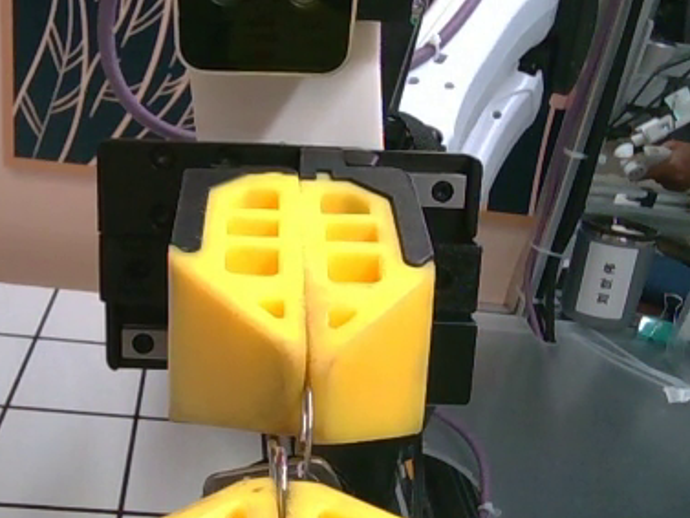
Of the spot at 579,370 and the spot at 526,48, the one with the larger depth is the spot at 579,370.
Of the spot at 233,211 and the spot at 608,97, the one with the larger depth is the spot at 608,97.
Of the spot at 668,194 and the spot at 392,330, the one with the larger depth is the spot at 668,194.
